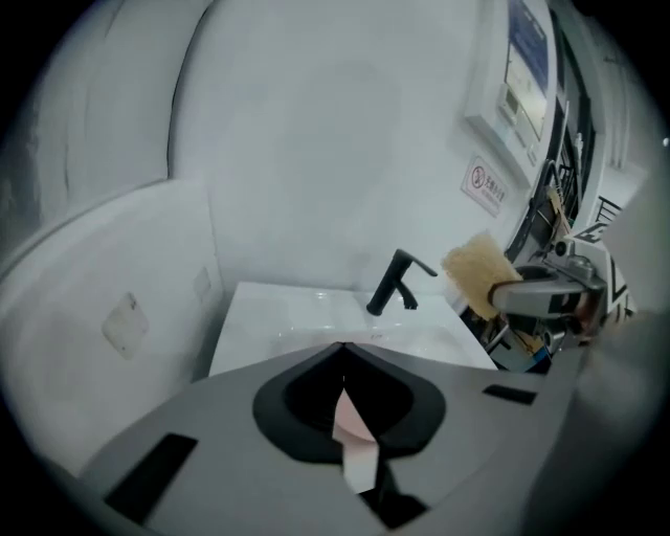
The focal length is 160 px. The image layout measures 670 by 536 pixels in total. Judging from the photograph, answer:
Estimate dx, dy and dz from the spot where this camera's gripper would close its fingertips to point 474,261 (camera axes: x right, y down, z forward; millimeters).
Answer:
(119, -59, 7)

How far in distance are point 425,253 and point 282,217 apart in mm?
388

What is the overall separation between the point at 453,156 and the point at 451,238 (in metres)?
0.228

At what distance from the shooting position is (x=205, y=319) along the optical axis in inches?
10.65

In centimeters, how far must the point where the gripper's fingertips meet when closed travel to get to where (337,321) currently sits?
25.5

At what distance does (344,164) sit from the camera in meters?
0.270

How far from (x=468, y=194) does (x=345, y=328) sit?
1.614ft

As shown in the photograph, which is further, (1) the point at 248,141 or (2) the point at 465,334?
(2) the point at 465,334

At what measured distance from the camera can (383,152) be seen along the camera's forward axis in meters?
0.265

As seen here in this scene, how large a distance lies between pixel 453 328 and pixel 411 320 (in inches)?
6.46

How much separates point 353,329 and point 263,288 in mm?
234

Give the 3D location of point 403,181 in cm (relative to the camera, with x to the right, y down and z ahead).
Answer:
(14.8, -18.8, 30.6)

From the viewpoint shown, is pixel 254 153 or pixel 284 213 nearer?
pixel 254 153

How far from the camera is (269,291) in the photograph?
0.358 metres

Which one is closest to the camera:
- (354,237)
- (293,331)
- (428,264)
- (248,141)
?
(248,141)

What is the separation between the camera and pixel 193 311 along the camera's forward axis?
226 mm

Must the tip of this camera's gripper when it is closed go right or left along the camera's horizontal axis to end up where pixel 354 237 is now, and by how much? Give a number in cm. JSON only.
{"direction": "right", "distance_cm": 3.5}

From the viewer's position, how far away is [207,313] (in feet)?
0.920

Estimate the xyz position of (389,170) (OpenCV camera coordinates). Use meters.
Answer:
(0.112, -0.202, 0.288)

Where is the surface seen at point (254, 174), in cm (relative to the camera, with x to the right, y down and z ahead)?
(-14.7, -17.0, 24.6)

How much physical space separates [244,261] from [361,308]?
31.0 cm

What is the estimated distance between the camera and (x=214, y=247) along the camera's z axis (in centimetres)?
30.2

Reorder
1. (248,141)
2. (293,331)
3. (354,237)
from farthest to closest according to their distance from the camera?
1. (354,237)
2. (293,331)
3. (248,141)

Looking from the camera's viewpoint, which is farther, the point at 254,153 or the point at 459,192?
the point at 459,192

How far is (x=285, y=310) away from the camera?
33.6 cm

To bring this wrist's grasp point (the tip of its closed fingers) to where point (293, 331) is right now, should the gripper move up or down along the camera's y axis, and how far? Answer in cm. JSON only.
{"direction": "down", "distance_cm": 8.0}

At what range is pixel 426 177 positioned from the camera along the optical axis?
12.08 inches
